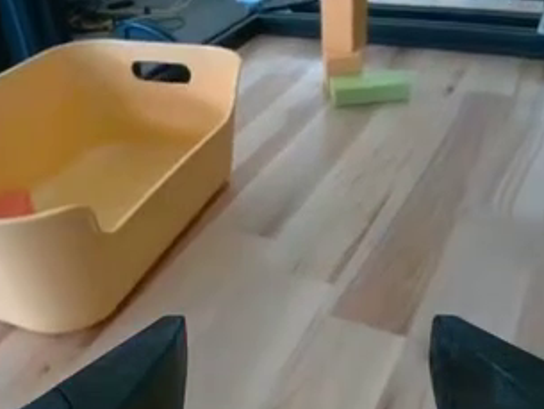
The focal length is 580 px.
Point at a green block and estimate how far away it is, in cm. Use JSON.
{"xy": [379, 86], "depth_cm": 46.6}
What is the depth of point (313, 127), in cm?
44.3
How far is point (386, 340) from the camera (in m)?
0.265
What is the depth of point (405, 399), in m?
0.239
